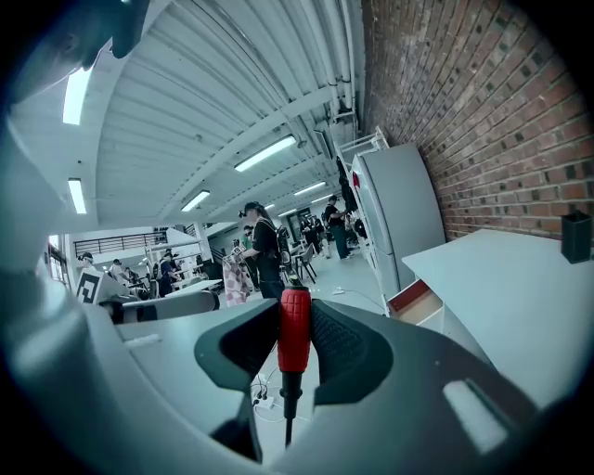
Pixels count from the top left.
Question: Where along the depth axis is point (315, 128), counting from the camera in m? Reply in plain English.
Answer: In this image, the depth of point (315, 128) is roughly 2.13m.

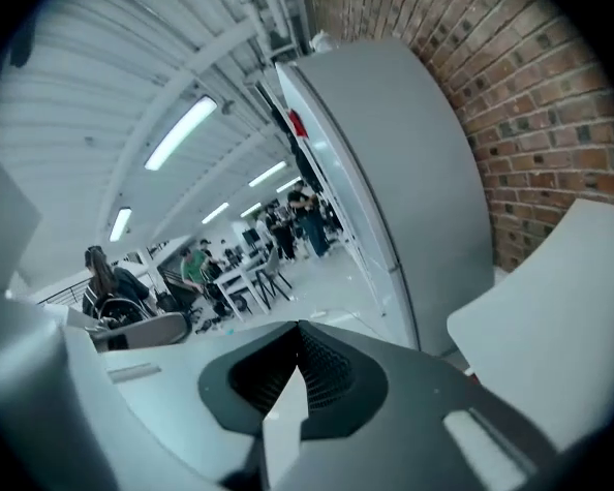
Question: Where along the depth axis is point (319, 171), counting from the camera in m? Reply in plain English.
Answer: In this image, the depth of point (319, 171) is roughly 0.95m.

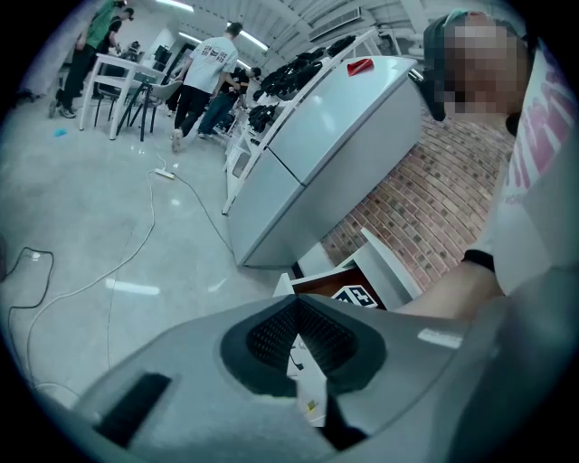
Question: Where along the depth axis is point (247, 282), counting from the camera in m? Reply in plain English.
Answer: In this image, the depth of point (247, 282) is roughly 0.83m.

